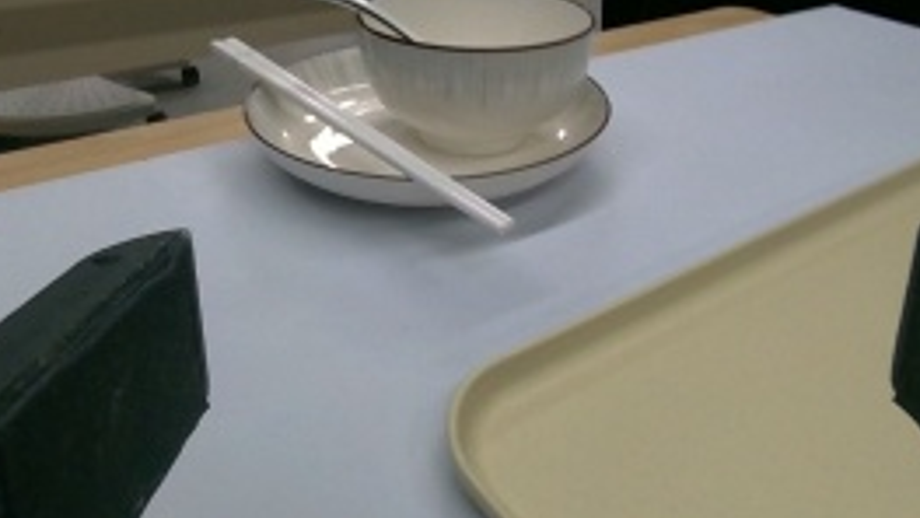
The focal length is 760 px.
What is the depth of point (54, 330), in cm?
6.9
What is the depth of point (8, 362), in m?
0.06
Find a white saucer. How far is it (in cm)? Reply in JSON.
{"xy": [522, 173], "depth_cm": 31.9}
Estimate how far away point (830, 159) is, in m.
0.40
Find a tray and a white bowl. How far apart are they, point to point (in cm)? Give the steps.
Tray: pixel (701, 470), depth ~ 21.5 cm
White bowl: pixel (477, 82), depth ~ 32.6 cm
Gap across the image ~ 14.3 cm
Depth gap = 32.6 - 21.5 = 11.1 cm
Total distance = sqrt(gap across the image**2 + depth gap**2) = sqrt(14.3**2 + 11.1**2) = 18.1 cm
